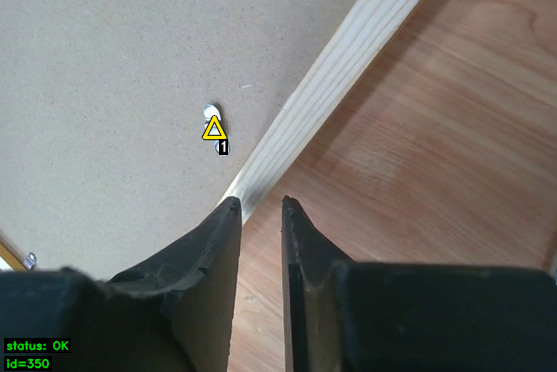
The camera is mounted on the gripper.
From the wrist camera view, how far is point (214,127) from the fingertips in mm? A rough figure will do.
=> It's 41 millimeters.
